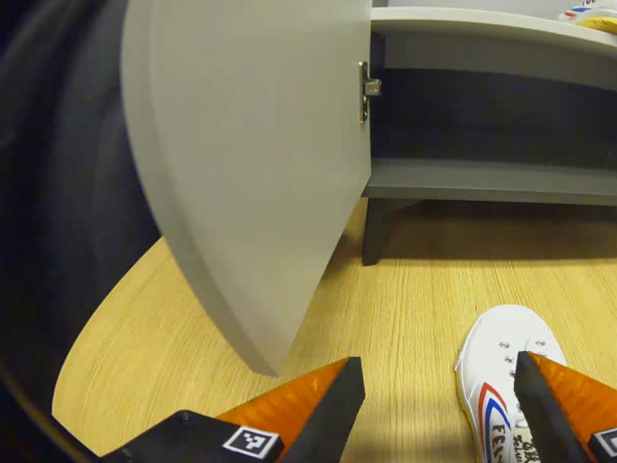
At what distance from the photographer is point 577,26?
0.529 ft

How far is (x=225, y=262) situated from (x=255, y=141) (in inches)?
2.19

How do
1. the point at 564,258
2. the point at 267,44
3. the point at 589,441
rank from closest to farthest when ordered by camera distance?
the point at 589,441 → the point at 267,44 → the point at 564,258

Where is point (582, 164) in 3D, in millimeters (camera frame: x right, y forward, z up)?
(340, 292, 98)

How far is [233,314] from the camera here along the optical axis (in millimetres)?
124

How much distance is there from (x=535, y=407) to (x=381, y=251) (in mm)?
301

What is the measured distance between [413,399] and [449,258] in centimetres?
20.9

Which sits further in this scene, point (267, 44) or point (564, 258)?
point (564, 258)

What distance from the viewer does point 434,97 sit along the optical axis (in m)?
0.471

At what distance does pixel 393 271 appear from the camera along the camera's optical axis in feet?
1.217

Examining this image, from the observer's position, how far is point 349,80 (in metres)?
0.229

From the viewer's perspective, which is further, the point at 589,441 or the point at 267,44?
the point at 267,44

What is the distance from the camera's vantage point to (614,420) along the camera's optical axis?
0.169ft

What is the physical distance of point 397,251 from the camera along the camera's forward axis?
1.314ft

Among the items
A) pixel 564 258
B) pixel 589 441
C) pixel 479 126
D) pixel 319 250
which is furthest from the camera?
pixel 479 126

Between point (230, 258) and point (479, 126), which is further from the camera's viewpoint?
point (479, 126)

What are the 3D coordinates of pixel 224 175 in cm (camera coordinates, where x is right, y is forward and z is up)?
(-3.2, 11.5, 2.2)

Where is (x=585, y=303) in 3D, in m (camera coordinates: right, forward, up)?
(0.286, 0.244, -0.098)

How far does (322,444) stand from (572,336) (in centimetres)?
28.0

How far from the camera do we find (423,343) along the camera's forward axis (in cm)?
27.5

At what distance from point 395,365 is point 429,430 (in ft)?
0.251

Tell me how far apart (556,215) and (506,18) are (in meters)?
0.356

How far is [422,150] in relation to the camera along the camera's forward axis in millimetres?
388
